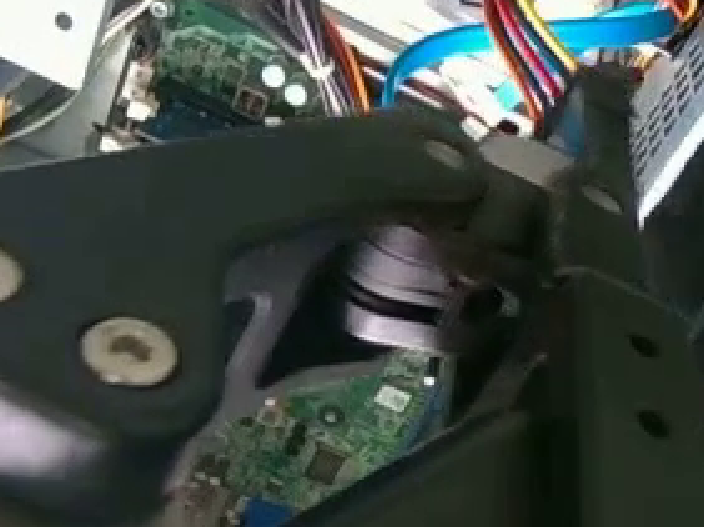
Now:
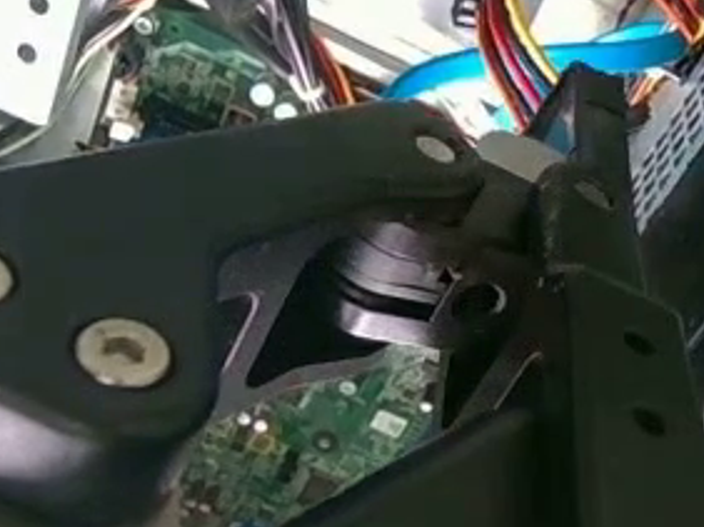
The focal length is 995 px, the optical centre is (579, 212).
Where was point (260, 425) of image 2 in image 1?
[269, 401]
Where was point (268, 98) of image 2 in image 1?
[278, 80]
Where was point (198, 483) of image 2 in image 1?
[209, 456]
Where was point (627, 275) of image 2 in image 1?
on the gripper
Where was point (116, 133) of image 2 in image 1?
[132, 113]
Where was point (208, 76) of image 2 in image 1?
[221, 58]
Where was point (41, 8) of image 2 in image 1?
out of view
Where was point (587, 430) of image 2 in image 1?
on the gripper
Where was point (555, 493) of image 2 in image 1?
on the gripper
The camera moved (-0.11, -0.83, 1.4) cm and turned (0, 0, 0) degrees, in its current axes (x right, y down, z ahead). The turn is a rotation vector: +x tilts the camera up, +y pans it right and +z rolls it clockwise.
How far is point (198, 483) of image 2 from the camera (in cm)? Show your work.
In image 1: (209, 456)
Lens distortion: small
Without the rotation = (209, 456) rotated by (0, 0, 0) degrees = (209, 456)
Shift in y = 456 − 483 = -27 px
Pixels from centre = 456 − 212 = 244 px
Depth = (focal length × move down − pixels from centre × move ahead) / shift = (995 × (-0.83) − 244 × 1.4) / (-27) = (-825.85 − 341.6) / (-27) = -1167.45 / (-27) = 43.2 cm
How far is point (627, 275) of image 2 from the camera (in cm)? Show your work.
In image 1: it moves with the camera, so can't triangulate
Depth by eye ≈ 10.7 cm
